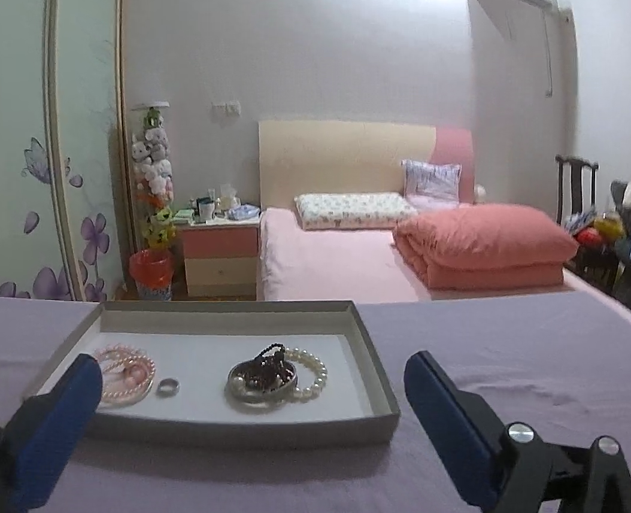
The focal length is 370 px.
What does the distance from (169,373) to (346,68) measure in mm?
2214

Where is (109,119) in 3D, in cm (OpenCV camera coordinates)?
(-116.6, -80.9, 178.3)

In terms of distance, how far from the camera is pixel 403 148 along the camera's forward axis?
2232 mm

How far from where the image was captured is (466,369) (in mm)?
363

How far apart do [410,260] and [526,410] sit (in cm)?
121.7

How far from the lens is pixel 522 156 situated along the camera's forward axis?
243.3 centimetres

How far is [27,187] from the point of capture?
3.510 ft

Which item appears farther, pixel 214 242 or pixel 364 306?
pixel 214 242

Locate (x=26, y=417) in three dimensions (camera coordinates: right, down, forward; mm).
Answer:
(-65, 38, 59)

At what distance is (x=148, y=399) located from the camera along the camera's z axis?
11.65 inches

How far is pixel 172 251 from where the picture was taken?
6.835 feet

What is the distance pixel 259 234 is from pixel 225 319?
1.58 m

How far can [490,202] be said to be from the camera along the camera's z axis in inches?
98.28

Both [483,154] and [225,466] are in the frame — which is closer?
[225,466]

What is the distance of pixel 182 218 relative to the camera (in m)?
2.01

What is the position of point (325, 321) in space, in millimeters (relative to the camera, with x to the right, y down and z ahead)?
(13, 77, 437)

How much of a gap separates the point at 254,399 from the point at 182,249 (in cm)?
193.4

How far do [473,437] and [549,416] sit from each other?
304 millimetres

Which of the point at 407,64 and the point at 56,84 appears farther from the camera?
the point at 407,64

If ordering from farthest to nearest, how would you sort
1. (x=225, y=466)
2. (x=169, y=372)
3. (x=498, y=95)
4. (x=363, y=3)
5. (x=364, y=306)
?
(x=498, y=95) > (x=363, y=3) > (x=364, y=306) > (x=169, y=372) > (x=225, y=466)

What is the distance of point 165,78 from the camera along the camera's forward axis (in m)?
1.95

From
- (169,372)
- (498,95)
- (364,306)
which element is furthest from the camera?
(498,95)

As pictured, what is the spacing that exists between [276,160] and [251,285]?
0.76 m
